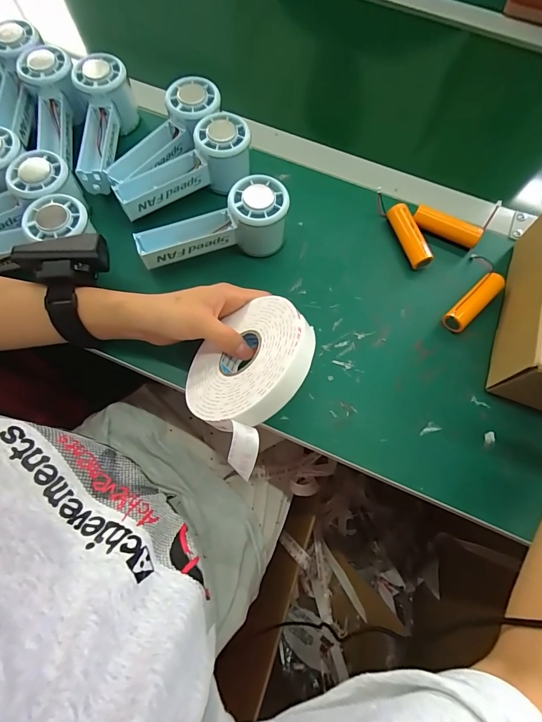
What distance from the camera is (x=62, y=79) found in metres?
0.400

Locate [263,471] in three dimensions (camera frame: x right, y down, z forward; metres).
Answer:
(-0.010, 0.144, 0.480)

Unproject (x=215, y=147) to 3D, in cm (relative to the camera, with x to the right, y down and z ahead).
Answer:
(-5.6, -21.3, 36.6)

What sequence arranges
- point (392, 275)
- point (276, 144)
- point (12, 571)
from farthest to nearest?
1. point (276, 144)
2. point (392, 275)
3. point (12, 571)

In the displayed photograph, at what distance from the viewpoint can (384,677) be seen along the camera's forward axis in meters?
0.204

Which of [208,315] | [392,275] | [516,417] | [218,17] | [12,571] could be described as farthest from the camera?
[218,17]

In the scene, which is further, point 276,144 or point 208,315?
point 276,144

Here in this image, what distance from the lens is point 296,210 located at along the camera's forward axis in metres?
0.414

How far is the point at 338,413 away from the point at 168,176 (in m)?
0.297

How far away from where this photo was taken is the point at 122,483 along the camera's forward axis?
28.4 centimetres

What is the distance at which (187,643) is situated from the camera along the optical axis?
196 millimetres

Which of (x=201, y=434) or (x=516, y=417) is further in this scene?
(x=201, y=434)

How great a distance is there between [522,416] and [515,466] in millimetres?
48

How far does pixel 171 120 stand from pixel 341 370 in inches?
12.84

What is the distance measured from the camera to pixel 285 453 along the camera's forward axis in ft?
1.891

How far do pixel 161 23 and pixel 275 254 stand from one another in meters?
1.111

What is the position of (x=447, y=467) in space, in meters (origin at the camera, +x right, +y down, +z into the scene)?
(0.158, 0.095, 0.329)

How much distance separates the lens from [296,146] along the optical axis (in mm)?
460

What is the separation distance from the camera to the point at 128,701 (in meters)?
0.156

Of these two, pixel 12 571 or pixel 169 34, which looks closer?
pixel 12 571

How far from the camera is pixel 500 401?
1.142ft

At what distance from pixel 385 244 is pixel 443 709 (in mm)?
377

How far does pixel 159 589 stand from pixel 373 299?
1.024 feet
